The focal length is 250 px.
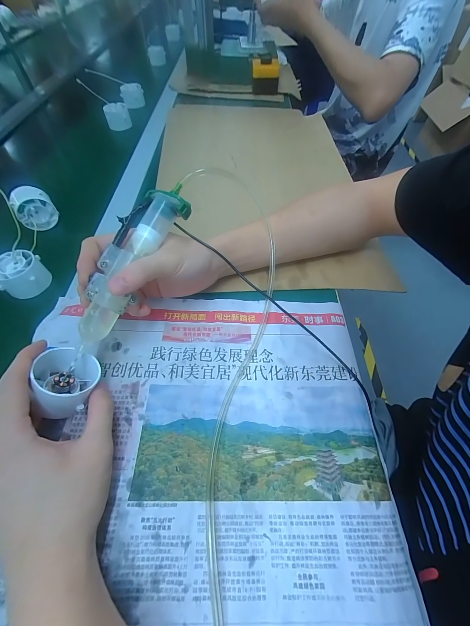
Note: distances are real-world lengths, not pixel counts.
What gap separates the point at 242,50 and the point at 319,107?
1017 millimetres

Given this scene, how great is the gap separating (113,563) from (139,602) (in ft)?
0.099

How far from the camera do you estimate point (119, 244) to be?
0.778 ft

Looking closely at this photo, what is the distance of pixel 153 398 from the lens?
24.7 cm

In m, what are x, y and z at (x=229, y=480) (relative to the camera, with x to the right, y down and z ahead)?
(-0.004, 0.140, 0.213)

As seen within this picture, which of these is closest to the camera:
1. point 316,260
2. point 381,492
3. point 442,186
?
point 381,492

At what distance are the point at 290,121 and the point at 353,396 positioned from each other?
2.046 feet

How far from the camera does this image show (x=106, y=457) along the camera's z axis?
18.4cm

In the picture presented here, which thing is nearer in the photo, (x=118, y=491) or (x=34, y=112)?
(x=118, y=491)

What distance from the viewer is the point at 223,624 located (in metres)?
0.169

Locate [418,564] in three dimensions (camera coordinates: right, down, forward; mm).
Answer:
(172, 236, 238)

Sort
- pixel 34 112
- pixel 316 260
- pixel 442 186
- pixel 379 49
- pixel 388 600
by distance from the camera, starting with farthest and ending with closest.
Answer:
pixel 34 112
pixel 379 49
pixel 316 260
pixel 442 186
pixel 388 600

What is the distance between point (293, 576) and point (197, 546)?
0.072m

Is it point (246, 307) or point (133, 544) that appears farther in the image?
point (246, 307)

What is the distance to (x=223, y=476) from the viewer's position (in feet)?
0.706

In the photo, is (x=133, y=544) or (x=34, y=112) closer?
(x=133, y=544)

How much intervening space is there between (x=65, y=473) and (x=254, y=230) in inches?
11.10

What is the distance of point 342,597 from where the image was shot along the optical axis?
0.579 ft

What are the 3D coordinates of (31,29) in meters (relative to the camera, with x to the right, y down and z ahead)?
(-0.899, -1.250, 1.124)

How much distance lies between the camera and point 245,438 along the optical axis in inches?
9.10

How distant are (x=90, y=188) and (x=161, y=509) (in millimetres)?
1691

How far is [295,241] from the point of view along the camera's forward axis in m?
0.324

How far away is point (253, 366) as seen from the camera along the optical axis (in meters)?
0.271
